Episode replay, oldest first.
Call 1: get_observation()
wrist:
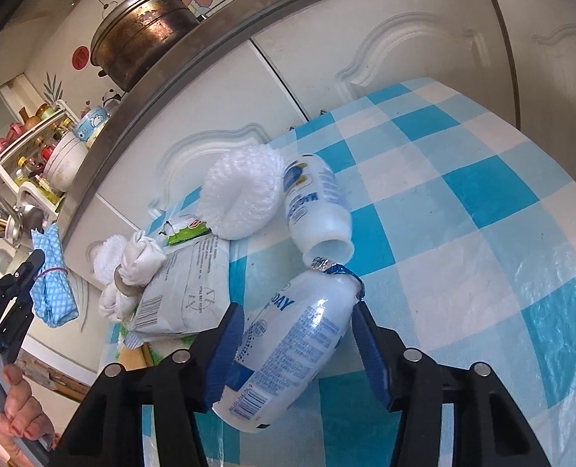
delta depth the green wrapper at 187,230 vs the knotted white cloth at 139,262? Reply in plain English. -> Subtracting the depth of the knotted white cloth at 139,262 from that of the green wrapper at 187,230 gives 10.4 centimeters.
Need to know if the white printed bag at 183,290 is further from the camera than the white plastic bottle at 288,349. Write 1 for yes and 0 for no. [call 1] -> 1
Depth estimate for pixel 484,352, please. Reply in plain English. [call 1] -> From the lens, pixel 484,352 is about 7.7 centimeters away.
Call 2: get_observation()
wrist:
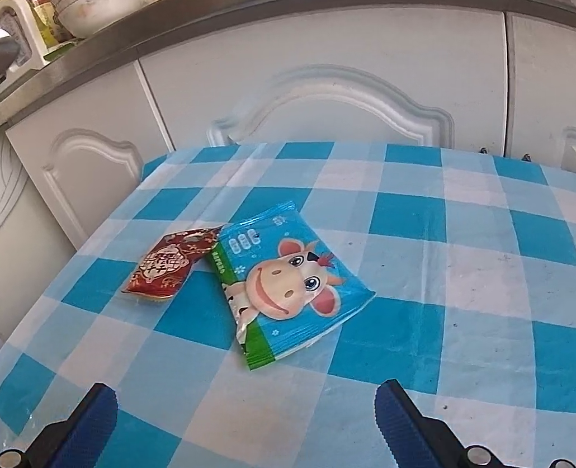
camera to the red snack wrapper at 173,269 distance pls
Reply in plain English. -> Along the camera's viewing axis, the red snack wrapper at 173,269 is 21.3 centimeters out.
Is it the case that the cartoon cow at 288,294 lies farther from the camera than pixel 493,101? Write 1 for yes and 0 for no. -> 0
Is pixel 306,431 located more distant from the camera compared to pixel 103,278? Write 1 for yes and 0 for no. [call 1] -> 0
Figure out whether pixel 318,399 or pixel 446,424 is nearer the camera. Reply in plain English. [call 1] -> The nearer to the camera, of pixel 446,424 and pixel 318,399, is pixel 446,424.
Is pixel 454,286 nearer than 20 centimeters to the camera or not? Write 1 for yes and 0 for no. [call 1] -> 1
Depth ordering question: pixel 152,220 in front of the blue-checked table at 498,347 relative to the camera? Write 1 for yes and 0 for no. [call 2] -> 0
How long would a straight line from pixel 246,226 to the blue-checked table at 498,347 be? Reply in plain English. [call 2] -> The 3D distance between pixel 246,226 and the blue-checked table at 498,347 comes to 18.4 centimeters.
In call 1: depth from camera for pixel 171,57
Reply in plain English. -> The distance from the camera to pixel 171,57 comes out to 23.5 centimeters.
